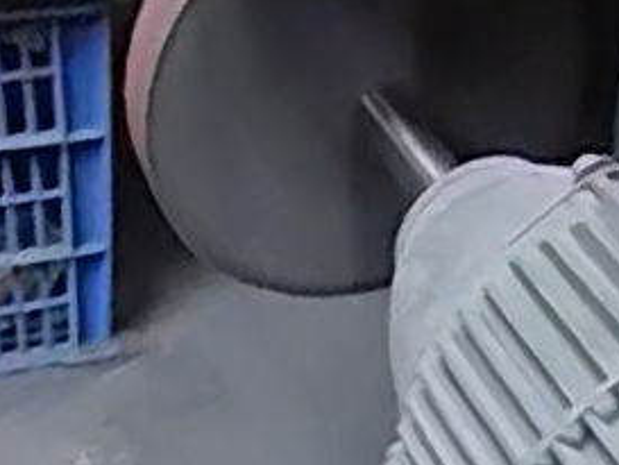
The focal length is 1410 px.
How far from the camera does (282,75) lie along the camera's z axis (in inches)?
35.83

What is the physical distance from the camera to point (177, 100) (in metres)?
0.89

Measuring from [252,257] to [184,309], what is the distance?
2.104 feet

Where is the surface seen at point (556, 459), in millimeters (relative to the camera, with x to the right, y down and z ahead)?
(95, 87, 538)

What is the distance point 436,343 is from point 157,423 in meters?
0.94

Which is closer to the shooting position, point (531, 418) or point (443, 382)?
point (531, 418)

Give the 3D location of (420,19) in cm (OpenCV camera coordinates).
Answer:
(7.1, -13.6, 91.6)

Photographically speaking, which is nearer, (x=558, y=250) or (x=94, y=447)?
(x=558, y=250)

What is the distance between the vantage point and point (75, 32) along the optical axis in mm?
1450

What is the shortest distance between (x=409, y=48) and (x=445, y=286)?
32.4 cm

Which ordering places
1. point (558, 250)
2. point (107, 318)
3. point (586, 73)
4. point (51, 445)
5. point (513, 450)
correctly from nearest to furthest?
point (513, 450) < point (558, 250) < point (586, 73) < point (51, 445) < point (107, 318)

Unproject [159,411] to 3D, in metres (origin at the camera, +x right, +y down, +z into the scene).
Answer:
(-0.163, 0.195, 1.527)

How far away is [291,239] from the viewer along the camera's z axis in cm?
100.6

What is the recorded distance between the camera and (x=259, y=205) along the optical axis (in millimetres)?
982

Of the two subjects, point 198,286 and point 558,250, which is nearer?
point 558,250

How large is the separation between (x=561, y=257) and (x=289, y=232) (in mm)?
427

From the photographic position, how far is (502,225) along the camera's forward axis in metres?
0.64

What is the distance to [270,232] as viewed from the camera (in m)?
1.00

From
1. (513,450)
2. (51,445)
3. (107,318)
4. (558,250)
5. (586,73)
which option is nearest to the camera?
(513,450)

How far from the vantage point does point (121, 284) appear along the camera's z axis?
5.321 ft

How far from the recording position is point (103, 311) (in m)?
1.63

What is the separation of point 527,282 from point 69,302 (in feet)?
3.59

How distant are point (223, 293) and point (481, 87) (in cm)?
72.6
